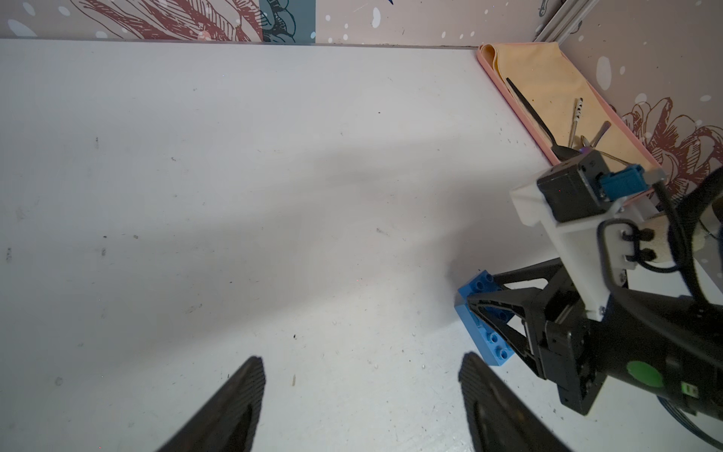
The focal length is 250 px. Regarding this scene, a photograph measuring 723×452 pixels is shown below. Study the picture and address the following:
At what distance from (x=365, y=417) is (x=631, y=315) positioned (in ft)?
0.663

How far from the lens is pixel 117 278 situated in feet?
0.714

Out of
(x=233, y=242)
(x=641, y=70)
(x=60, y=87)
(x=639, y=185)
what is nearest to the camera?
(x=639, y=185)

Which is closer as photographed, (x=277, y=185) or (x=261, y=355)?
(x=261, y=355)

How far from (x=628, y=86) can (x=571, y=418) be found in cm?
61.2

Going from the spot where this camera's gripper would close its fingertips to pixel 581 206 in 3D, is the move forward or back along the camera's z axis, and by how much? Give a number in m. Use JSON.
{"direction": "forward", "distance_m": 0.047}

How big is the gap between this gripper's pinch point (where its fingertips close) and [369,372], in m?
0.164

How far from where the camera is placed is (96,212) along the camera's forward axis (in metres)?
0.234

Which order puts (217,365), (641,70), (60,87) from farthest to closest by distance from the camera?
(641,70)
(60,87)
(217,365)

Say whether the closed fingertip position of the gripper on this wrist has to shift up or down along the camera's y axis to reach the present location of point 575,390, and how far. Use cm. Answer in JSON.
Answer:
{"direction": "down", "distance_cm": 4.7}

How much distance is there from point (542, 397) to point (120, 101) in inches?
21.68

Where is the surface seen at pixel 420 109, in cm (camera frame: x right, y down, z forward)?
(9.7, -16.8, 40.6)

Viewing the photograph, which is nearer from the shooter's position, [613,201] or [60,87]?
[613,201]

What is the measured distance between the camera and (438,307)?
27.9 centimetres

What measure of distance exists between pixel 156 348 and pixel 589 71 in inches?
34.31

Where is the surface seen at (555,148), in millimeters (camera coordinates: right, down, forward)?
(338, -118, 437)

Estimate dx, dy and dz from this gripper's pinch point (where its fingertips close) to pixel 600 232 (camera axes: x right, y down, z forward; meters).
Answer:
(0.133, -0.045, 0.045)

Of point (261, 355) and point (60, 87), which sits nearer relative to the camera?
point (261, 355)

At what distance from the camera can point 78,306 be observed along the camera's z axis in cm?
20.4

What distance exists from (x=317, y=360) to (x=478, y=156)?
0.350 m

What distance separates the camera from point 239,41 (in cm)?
39.9

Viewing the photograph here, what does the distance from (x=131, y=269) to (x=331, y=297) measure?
178mm

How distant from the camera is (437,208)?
0.334m

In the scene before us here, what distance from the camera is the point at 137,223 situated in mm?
238

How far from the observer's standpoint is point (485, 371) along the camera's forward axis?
81 mm

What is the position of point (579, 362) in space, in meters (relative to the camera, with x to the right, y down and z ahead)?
(0.133, 0.080, 0.153)

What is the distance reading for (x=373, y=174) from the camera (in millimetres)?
331
